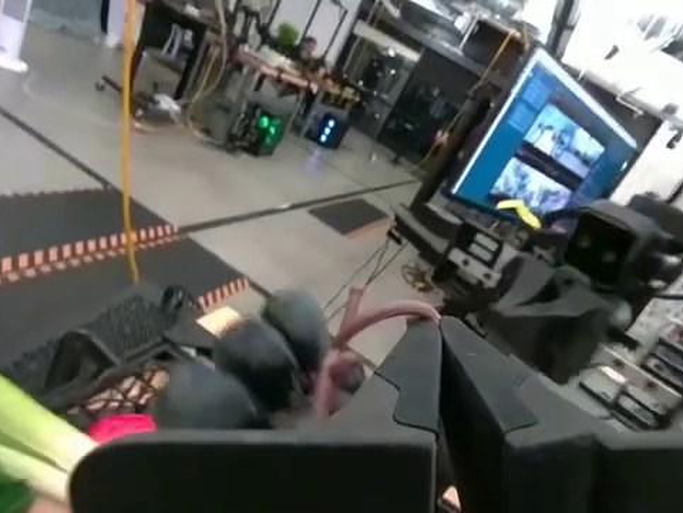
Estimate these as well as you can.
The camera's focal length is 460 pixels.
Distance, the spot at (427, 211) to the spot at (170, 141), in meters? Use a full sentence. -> The distance separating the spot at (427, 211) and the spot at (170, 141) is roughly 3.226 meters.
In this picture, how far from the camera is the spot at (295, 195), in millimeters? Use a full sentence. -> The spot at (295, 195) lies at roughly 4255 millimeters from the camera.
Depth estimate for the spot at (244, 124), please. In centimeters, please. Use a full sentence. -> Looking through the camera, the spot at (244, 124) is about 456.4 centimeters away.
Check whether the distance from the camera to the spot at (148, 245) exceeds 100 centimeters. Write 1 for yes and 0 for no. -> 1
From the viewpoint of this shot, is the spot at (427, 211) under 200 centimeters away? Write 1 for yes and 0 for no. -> 1
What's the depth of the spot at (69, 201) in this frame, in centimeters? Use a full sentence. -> The z-distance from the camera to the spot at (69, 201) is 247.6 centimeters.
